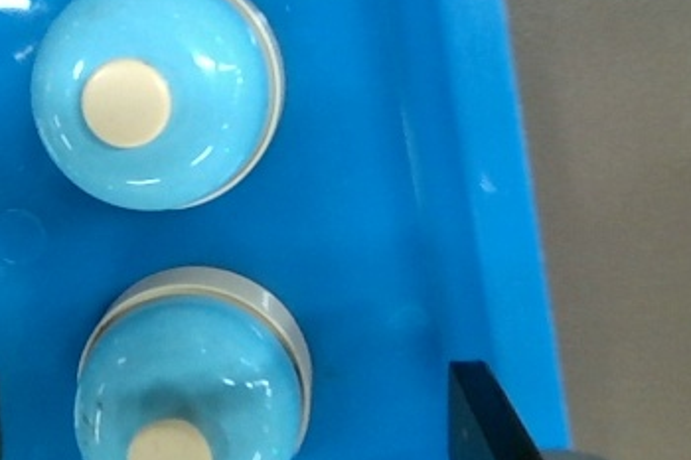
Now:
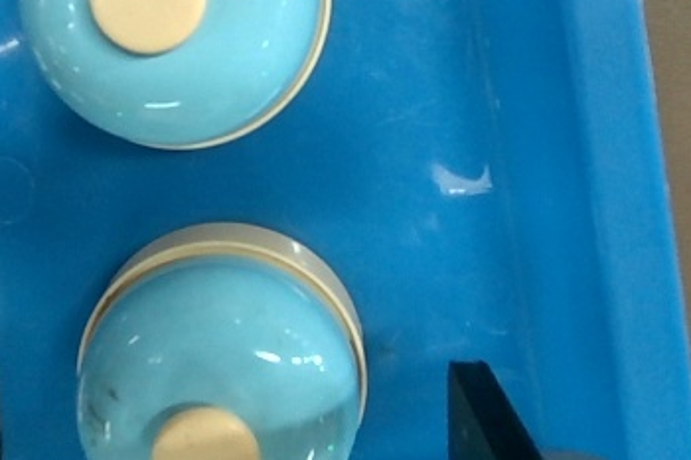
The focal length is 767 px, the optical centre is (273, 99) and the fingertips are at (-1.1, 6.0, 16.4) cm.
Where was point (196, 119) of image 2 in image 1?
[171, 191]
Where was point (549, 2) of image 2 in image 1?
[445, 76]
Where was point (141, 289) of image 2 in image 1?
[128, 320]
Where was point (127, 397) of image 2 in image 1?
[111, 408]
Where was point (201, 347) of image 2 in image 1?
[171, 370]
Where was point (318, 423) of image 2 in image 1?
[263, 432]
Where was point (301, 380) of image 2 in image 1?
[250, 397]
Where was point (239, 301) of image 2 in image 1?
[204, 334]
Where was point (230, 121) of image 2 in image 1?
[200, 190]
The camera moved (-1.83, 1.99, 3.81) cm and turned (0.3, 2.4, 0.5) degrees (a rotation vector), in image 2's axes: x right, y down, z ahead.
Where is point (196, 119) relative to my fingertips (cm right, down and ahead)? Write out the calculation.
Match in image 1: (171, 191)
Lens distortion: small
With the camera's turn undone = (171, 191) rotated by (-0.3, -2.4, -0.5) degrees = (139, 197)
Shift in y = 197 − 119 = 78 px
Pixels from centre = 197 − 99 = 98 px
Depth = (focal length × move down − pixels from centre × move ahead) ÷ shift = (767 × 1.99 − 98 × 3.81) ÷ 78 = (1526.33 − 373.38) ÷ 78 = 1152.95 ÷ 78 = 14.8 cm
Right of the camera = (x − centre x) × depth ÷ focal length = (196 − 273) × 14.8 ÷ 767 = -1.5 cm
Down from the camera = (y − centre y) × depth ÷ focal length = (119 − 99) × 14.8 ÷ 767 = 0.4 cm
From the fingertips = (right, down, depth) − fingertips = (-1.5, 0.4, 14.8) − (-1.1, 6.0, 16.4) = (-0.4, -5.6, -1.6) cm
Between the fingers? no
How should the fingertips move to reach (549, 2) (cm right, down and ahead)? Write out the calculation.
Match in image 1: (445, 76)
Lens distortion: small
With the camera's turn undone = (445, 76) rotated by (-0.3, -2.4, -0.5) degrees = (411, 79)
Shift in x = 411 − 549 = -138 px
Pixels from centre = 411 − 273 = 138 px
Depth = (focal length × move right − pixels from centre × move ahead) ÷ shift = (767 × (-1.83) − 138 × 3.81) ÷ (-138) = (-1403.61 − 525.78) ÷ (-138) = -1929.39 ÷ (-138) = 14.0 cm
Right of the camera = (x − centre x) × depth ÷ focal length = (549 − 273) × 14.0 ÷ 767 = 5.0 cm
Down from the camera = (y − centre y) × depth ÷ focal length = (2 − 99) × 14.0 ÷ 767 = -1.8 cm
From the fingertips = (right, down, depth) − fingertips = (5.0, -1.8, 14.0) − (-1.1, 6.0, 16.4) = (6.1, -7.8, -2.4) cm
Between the fingers? no
